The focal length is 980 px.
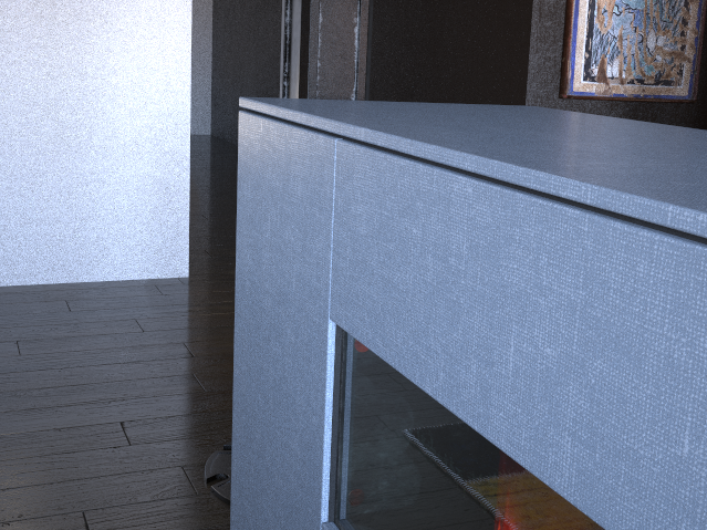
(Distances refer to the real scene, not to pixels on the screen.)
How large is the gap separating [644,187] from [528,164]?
148 millimetres

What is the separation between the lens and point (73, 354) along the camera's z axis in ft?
9.76

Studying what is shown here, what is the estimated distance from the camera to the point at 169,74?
3.77 m

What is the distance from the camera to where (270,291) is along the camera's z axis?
1.60m

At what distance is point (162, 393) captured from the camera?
2.68 metres

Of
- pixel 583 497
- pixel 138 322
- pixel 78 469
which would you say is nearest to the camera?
pixel 583 497

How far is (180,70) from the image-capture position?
3.78 meters

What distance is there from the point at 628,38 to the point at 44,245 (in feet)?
8.84

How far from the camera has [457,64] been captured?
4.96 meters

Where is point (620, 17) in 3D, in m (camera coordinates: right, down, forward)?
(1.22, -1.14, 4.39)

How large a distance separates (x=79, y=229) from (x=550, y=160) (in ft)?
10.2

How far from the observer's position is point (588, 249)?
0.78 meters

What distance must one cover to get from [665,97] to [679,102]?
10 centimetres

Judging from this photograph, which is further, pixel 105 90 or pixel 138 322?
pixel 105 90

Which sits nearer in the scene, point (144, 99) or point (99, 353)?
point (99, 353)

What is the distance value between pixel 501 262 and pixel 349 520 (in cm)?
59

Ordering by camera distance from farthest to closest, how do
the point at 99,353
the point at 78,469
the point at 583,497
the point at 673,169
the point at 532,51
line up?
1. the point at 532,51
2. the point at 99,353
3. the point at 78,469
4. the point at 673,169
5. the point at 583,497

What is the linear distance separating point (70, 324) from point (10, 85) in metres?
0.94

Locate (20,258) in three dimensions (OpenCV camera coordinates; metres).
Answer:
(-1.22, -0.03, 3.72)

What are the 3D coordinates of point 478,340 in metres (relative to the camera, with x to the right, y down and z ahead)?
(0.12, 0.07, 0.96)

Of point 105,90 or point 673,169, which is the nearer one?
point 673,169

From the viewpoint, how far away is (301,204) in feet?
4.71

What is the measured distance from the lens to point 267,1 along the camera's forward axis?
312 inches
